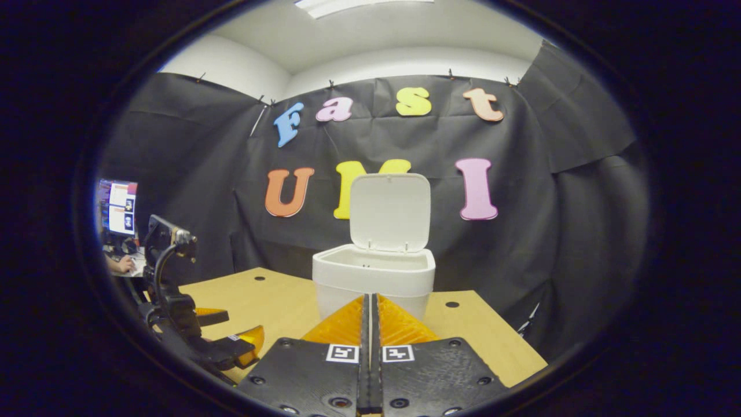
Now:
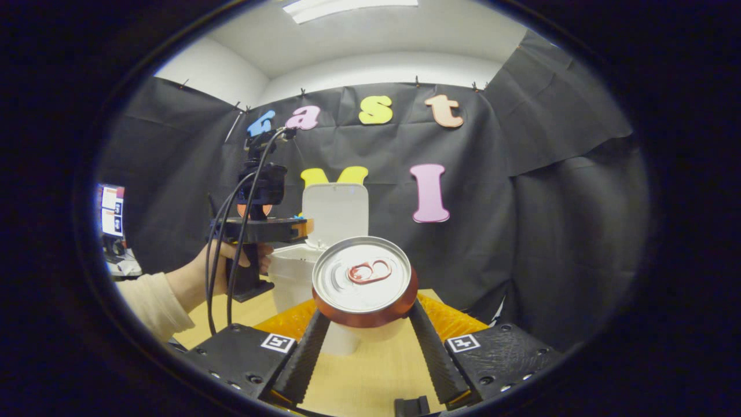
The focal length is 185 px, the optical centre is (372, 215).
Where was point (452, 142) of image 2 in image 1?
[495, 136]
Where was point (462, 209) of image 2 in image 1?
[508, 207]
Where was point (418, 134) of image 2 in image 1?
[460, 127]
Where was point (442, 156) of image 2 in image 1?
[486, 150]
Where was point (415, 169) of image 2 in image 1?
[461, 163]
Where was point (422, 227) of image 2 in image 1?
[470, 225]
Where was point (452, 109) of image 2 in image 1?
[491, 102]
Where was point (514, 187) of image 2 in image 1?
[557, 184]
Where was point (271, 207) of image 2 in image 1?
[303, 203]
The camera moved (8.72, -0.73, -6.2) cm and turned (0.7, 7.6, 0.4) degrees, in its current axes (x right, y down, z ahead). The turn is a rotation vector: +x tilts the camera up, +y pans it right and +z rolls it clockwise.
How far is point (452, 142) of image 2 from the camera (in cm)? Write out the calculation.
In image 1: (495, 136)
Lens distortion: too large to triangulate
Depth ≈ 79.5 cm
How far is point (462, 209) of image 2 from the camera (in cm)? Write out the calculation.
In image 1: (508, 207)
Lens distortion: too large to triangulate
Depth ≈ 78.7 cm
